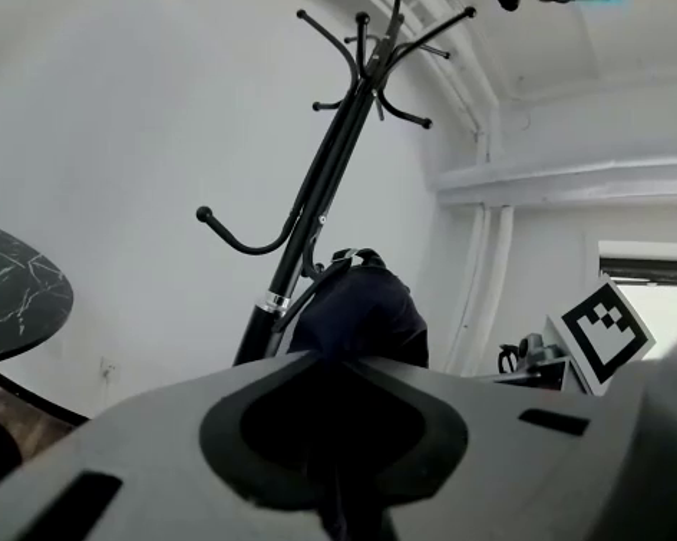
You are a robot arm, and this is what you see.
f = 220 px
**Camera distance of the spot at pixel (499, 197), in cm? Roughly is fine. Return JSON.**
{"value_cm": 127}

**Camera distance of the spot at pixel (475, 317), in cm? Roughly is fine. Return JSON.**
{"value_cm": 128}

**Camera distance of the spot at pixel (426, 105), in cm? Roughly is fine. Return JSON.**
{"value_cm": 139}

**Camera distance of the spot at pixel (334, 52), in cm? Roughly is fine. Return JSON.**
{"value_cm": 91}

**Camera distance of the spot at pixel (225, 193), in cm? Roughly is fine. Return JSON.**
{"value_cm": 75}

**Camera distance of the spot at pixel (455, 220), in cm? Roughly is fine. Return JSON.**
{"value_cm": 163}

